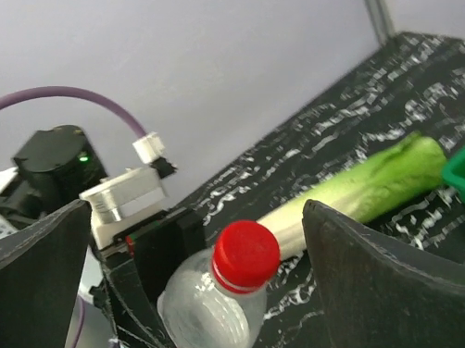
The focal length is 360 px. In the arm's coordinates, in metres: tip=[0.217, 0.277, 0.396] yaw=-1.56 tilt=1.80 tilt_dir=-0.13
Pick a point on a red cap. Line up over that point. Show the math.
Red cap: at (245, 254)
Spot straight below the gripper: (256, 280)
Gap right in the picture ≈ -0.001 m
Gap up in the picture ≈ 0.010 m
Picture right, in the arm's axes = (cos(yaw), sin(yaw)) = (cos(-1.56), sin(-1.56)) = (0.011, -1.000)
Picture up, in the arm's axes = (-sin(yaw), cos(yaw)) = (1.000, 0.011)
Move = gap right × picture right + gap up × picture up = -0.001 × (0.011, -1.000) + 0.010 × (1.000, 0.011) = (0.010, 0.001) m
Goal = tip + move = (0.217, 0.277) + (0.010, 0.001) = (0.227, 0.278) m
Distance to move = √(0.010² + 0.001²) = 0.010 m
Lined up already (within 0.02 m)? 0.010 < 0.02, so yes
